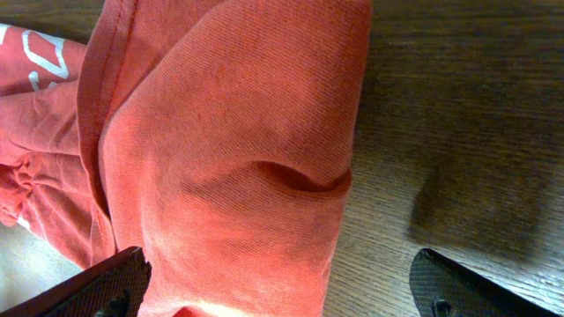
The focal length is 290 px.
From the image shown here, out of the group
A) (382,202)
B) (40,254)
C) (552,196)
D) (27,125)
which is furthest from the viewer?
(40,254)

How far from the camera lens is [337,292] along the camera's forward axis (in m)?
0.128

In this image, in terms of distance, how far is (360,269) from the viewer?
120 millimetres

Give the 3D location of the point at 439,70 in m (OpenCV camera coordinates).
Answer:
(0.052, -0.029, 0.092)

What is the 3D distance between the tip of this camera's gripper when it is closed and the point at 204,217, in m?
0.031

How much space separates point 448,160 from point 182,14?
126 mm

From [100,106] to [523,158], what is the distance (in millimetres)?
183

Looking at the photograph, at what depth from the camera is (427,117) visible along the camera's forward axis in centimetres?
9.7

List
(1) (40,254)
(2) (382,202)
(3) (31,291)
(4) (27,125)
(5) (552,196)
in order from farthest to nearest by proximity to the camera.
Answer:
(3) (31,291) → (1) (40,254) → (4) (27,125) → (2) (382,202) → (5) (552,196)

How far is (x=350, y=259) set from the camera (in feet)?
0.399

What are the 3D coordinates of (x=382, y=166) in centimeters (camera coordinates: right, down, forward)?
(3.9, 0.3, 10.8)

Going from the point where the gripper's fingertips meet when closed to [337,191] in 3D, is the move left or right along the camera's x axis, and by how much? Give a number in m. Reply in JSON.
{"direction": "right", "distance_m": 0.019}

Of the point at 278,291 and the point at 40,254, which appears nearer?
the point at 278,291

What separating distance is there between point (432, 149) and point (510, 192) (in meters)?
0.026

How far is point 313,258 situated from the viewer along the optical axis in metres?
0.101

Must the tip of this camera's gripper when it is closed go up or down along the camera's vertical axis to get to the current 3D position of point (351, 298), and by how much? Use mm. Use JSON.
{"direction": "down", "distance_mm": 28}

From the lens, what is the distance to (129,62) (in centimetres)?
14.5

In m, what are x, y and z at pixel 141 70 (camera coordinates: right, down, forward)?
(-0.069, -0.044, 0.142)

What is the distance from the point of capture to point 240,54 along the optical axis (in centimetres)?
9.2

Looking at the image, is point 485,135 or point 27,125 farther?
point 27,125

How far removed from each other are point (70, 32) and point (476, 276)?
0.252 m

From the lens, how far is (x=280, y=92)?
0.287 feet

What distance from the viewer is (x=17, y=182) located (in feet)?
0.796

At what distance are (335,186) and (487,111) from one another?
0.053m

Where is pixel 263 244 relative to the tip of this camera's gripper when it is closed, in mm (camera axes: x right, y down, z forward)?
(-5, -5, 4)

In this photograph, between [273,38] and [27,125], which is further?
[27,125]

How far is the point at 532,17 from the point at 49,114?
24.9 cm
